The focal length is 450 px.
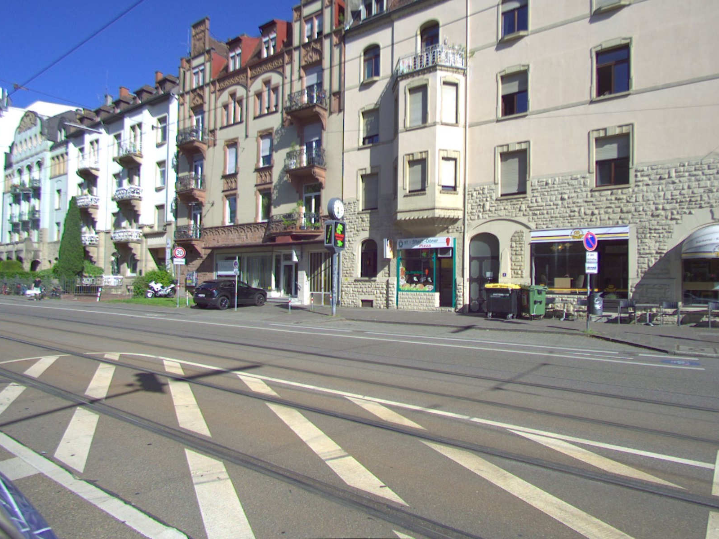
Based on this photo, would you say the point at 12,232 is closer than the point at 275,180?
No

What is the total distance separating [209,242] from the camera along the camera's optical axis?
3209 cm

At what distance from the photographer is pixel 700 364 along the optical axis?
9.21 metres

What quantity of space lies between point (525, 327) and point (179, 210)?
28.0 m

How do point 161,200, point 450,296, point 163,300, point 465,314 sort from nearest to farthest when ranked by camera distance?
point 465,314
point 450,296
point 163,300
point 161,200

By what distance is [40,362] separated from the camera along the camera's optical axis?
796cm

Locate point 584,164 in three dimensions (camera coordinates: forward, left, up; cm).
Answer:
(1785, -898, 410)

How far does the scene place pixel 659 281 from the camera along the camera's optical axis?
16.2 metres

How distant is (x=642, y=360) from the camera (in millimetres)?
9716

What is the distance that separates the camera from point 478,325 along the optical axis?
1608cm

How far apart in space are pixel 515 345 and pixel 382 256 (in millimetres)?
11844

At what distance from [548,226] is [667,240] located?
410 centimetres

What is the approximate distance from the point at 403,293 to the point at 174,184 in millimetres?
22199

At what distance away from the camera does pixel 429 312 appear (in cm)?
2118

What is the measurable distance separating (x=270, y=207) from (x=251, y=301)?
642 cm

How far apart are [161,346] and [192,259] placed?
24.5 metres

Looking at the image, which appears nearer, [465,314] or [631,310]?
[631,310]

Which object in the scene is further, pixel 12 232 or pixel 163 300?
pixel 12 232

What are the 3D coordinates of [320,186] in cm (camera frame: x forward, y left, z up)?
(2593, 227, 470)

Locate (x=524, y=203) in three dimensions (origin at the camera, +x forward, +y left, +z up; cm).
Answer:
(1913, -704, 273)

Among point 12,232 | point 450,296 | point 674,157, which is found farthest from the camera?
point 12,232

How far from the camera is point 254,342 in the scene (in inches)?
448

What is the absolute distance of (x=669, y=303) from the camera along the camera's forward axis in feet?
51.5
